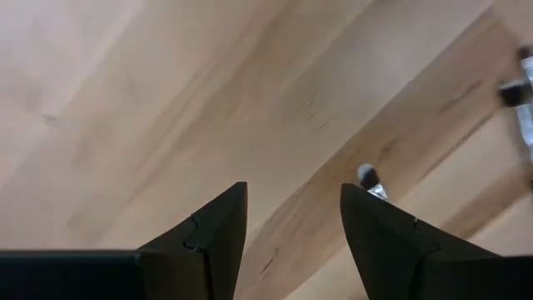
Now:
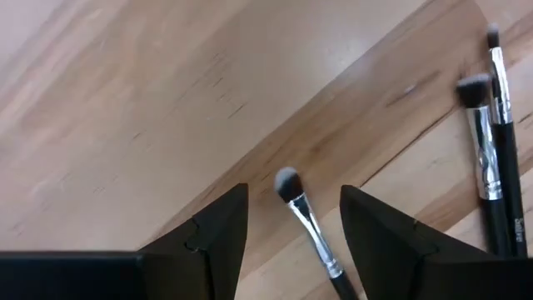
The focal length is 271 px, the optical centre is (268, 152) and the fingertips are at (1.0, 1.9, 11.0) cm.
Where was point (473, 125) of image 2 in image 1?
[517, 120]
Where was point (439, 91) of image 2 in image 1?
[484, 96]
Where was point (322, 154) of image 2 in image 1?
[392, 152]
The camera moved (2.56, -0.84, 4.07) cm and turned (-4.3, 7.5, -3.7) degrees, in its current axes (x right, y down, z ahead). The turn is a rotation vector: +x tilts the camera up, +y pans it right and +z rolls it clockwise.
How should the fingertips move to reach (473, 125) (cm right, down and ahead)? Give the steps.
Same point in image 1: (517, 120)
Lens distortion: small, but there's too little parallax to triangulate reliably
Depth ≈ 11.3 cm
Right of the camera ≈ 8.7 cm
Down from the camera ≈ -1.2 cm
From the fingertips = (right, down, depth) - fingertips = (8.7, -1.2, 11.3) - (1.0, 1.9, 11.0) = (7.7, -3.1, 0.3) cm
Between the fingers? no
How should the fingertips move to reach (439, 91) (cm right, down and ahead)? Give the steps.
Same point in image 1: (484, 96)
Lens distortion: small
Corrected for the turn = (484, 96) rotated by (4.3, -7.5, 3.7) degrees = (437, 92)
Disparity in x = 437 - 439 = -2 px, too small to triangulate
Depth ≈ 11.1 cm
Right of the camera = (x - centre x) * depth / focal length = (439 - 268) * 11.1 / 271 = 7.0 cm
Down from the camera = (y - centre y) * depth / focal length = (91 - 152) * 11.1 / 271 = -2.5 cm
From the fingertips = (right, down, depth) - fingertips = (7.0, -2.5, 11.1) - (1.0, 1.9, 11.0) = (6.0, -4.4, 0.1) cm
Between the fingers? no
